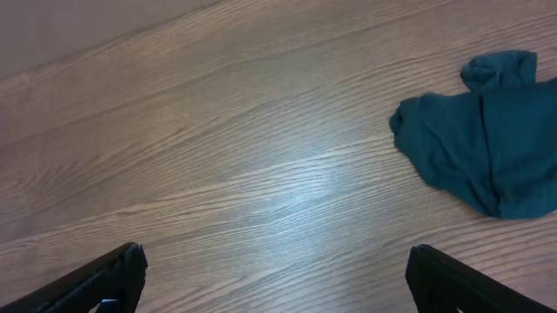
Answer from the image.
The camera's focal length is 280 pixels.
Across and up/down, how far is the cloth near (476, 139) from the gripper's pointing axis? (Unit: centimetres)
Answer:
Right: 29.7 centimetres, down: 8.1 centimetres.
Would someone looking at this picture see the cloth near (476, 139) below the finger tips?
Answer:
No.
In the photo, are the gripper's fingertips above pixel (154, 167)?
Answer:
No.
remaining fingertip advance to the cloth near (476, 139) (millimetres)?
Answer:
Around 320 millimetres.
